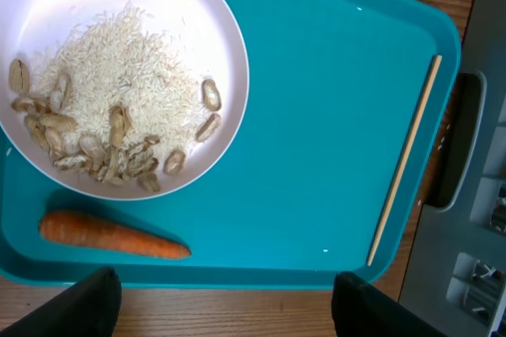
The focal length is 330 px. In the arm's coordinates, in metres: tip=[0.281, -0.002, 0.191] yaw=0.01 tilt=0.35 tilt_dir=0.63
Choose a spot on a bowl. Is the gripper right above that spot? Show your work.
Bowl: at (34, 14)
Going straight down, the gripper lands at: (161, 155)
Offset right in the image: about -0.082 m
Offset up in the image: about 0.104 m
Image right, in the arm's axes = (cos(yaw), sin(yaw)) = (cos(0.01), sin(0.01)) = (1.000, 0.010)
Image up, in the arm's axes = (-sin(yaw), cos(yaw)) = (-0.010, 1.000)
Move = offset right * image right + offset up * image up = -0.082 * (1.000, 0.010) + 0.104 * (-0.010, 1.000) = (-0.083, 0.103) m
Goal = tip + move = (0.281, -0.002) + (-0.083, 0.103) = (0.198, 0.101) m
Length of the move = sqrt((-0.083)^2 + 0.103^2) = 0.132 m
Lined up (within 0.02 m)? 0.132 >= 0.02, so no
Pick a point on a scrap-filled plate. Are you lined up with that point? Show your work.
Scrap-filled plate: at (137, 44)
Going straight down, the gripper lands at: (161, 155)
Offset right in the image: about -0.014 m
Offset up in the image: about 0.087 m
Image right, in the arm's axes = (cos(yaw), sin(yaw)) = (cos(0.01), sin(0.01)) = (1.000, 0.010)
Image up, in the arm's axes = (-sin(yaw), cos(yaw)) = (-0.010, 1.000)
Move = offset right * image right + offset up * image up = -0.014 * (1.000, 0.010) + 0.087 * (-0.010, 1.000) = (-0.015, 0.087) m
Goal = tip + move = (0.281, -0.002) + (-0.015, 0.087) = (0.266, 0.085) m
Length of the move = sqrt((-0.015)^2 + 0.087^2) = 0.088 m
Lined up (within 0.02 m)? 0.088 >= 0.02, so no
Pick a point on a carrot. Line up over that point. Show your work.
Carrot: at (72, 228)
Going straight down, the gripper lands at: (161, 155)
Offset right in the image: about -0.072 m
Offset up in the image: about -0.050 m
Image right, in the arm's axes = (cos(yaw), sin(yaw)) = (cos(0.01), sin(0.01)) = (1.000, 0.010)
Image up, in the arm's axes = (-sin(yaw), cos(yaw)) = (-0.010, 1.000)
Move = offset right * image right + offset up * image up = -0.072 * (1.000, 0.010) + (-0.050) * (-0.010, 1.000) = (-0.071, -0.051) m
Goal = tip + move = (0.281, -0.002) + (-0.071, -0.051) = (0.210, -0.053) m
Length of the move = sqrt((-0.071)^2 + (-0.051)^2) = 0.087 m
Lined up before the move (within 0.02 m)? 0.087 >= 0.02, so no
